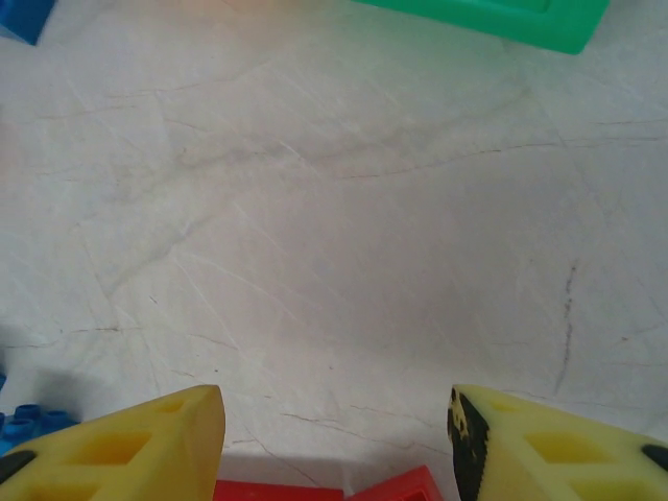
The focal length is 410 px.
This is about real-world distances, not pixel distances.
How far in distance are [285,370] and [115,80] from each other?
17.1 centimetres

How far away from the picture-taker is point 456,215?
15.5 cm

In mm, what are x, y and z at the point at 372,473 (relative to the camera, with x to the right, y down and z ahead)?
(16, 81, 149)

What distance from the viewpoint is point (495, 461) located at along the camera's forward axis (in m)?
0.068

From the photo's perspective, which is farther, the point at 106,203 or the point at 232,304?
the point at 106,203

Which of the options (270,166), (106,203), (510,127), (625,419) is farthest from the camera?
(106,203)

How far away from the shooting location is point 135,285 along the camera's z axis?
18.8cm

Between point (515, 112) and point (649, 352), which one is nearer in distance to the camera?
point (649, 352)

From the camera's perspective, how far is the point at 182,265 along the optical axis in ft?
0.600

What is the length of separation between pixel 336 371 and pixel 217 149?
4.38 inches

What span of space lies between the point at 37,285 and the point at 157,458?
18.6cm

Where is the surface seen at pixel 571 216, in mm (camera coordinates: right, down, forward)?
(86, -13, 145)

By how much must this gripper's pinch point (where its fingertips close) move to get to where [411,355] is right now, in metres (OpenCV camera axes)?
(0.029, 0.003, 0.059)

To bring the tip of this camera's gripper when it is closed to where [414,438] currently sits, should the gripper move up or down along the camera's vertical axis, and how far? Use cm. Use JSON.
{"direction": "down", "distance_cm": 3.2}

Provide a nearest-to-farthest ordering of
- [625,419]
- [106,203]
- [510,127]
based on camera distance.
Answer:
[625,419], [510,127], [106,203]

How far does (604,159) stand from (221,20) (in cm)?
17.9

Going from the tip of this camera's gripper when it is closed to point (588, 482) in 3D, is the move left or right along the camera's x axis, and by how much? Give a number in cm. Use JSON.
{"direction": "right", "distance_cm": 3.5}

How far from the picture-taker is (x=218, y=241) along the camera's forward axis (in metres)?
0.180

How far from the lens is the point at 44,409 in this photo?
19.0 cm

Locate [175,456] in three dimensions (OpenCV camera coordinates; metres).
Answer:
(-0.025, 0.034, 0.067)

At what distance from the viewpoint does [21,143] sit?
221 mm

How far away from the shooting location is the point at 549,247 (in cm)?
14.5

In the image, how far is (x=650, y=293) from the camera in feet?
0.443

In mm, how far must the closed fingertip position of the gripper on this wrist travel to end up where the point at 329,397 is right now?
67

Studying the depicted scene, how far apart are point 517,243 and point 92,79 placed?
223 mm

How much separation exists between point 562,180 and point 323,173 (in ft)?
0.297

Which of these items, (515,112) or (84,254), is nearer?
(515,112)
